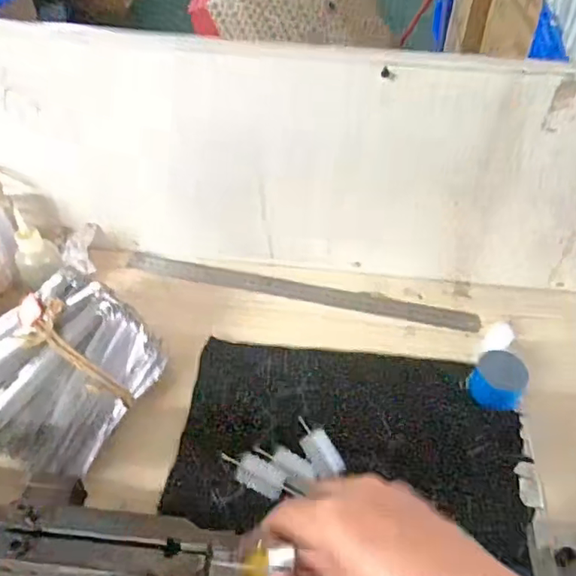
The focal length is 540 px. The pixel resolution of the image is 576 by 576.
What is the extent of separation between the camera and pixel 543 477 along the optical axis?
514 millimetres

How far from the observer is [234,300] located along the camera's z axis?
63.1 centimetres

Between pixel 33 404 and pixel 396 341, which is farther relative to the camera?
pixel 396 341

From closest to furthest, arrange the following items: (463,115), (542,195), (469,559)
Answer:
1. (469,559)
2. (463,115)
3. (542,195)

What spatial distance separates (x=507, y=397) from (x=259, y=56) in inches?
15.74

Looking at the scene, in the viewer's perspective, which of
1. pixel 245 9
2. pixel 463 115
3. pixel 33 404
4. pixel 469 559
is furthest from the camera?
pixel 245 9

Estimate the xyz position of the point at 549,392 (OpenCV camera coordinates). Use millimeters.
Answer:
(273, 110, 560)

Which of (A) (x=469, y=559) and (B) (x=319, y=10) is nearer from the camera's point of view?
(A) (x=469, y=559)

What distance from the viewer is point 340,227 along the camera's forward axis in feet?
2.036

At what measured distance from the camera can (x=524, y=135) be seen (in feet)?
1.679

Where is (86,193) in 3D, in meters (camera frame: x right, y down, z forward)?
(-0.290, -0.136, 0.793)

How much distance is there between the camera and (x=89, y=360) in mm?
465

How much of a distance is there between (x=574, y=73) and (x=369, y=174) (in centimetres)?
20.3

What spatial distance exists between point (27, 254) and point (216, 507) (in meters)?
0.325

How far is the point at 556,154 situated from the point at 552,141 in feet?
0.053

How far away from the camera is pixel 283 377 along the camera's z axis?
1.813 feet

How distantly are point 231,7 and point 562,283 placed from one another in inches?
69.25

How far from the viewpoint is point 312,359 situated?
0.570m

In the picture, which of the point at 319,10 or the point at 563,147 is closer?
the point at 563,147

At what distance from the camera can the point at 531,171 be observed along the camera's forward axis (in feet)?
1.773

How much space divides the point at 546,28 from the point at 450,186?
39.64 inches

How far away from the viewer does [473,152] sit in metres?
0.530

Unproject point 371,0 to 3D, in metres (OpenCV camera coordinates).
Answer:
(0.323, -1.106, 2.088)
